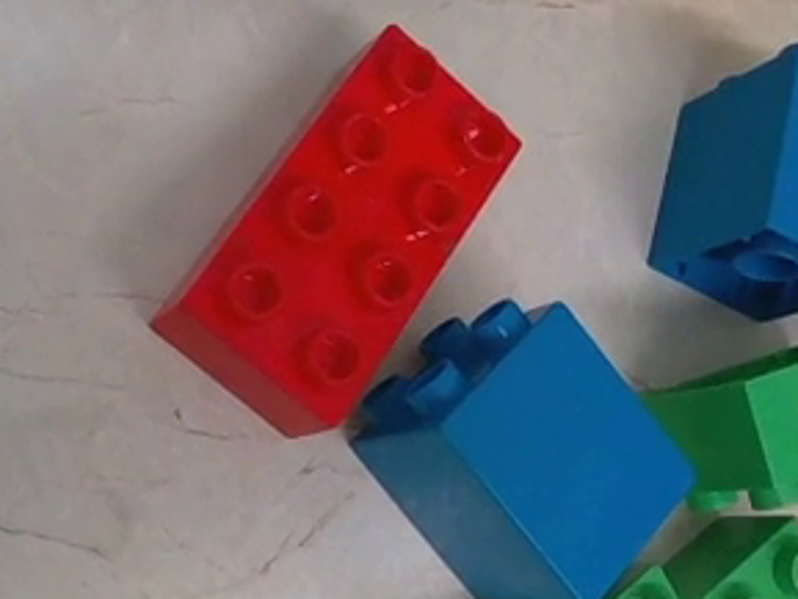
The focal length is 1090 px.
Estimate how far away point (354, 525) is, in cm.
18.9
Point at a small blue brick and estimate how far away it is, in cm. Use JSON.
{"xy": [782, 205], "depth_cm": 19.2}
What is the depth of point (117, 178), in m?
0.18
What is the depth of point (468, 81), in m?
0.21
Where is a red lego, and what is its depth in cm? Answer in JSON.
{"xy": [294, 310], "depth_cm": 16.9}
